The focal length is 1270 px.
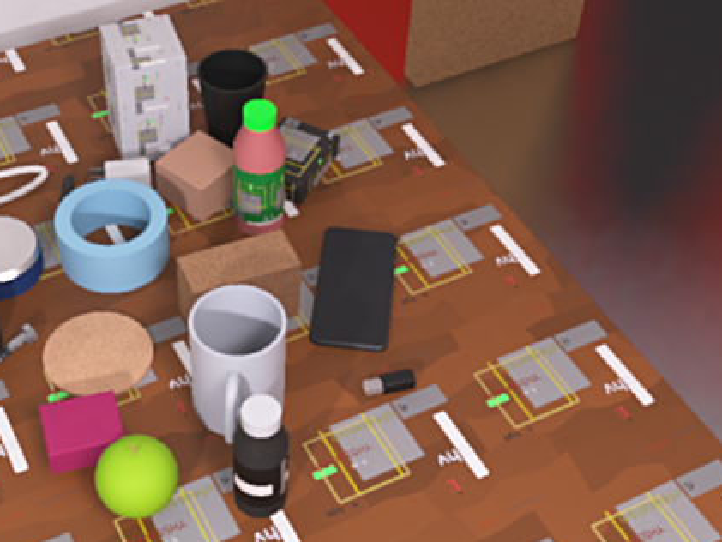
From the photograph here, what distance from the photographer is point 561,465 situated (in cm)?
108.1

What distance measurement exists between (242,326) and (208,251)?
0.082 meters

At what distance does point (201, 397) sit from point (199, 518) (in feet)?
0.331

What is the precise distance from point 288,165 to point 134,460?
0.400 m

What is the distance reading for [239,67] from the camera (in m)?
1.307

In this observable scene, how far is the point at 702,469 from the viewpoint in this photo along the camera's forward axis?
1089mm

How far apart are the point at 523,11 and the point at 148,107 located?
4.933 feet

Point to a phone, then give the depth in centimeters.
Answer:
(354,290), 118.9 centimeters

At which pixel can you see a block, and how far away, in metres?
(79, 429), 1.037 metres

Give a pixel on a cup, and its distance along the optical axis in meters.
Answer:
(228,76), 1.313 meters

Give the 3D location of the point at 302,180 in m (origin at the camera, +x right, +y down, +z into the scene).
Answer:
(-0.058, -0.089, 1.260)

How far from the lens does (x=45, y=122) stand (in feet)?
4.392

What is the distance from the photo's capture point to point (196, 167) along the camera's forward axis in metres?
1.239

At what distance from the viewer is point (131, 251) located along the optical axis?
115.1 centimetres

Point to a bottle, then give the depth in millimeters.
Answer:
(261,458), 967 millimeters

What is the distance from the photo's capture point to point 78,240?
115.6 centimetres

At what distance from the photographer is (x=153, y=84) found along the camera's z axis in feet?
4.056

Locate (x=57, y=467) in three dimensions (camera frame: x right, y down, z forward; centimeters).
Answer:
(-24.9, 16.1, 103.3)
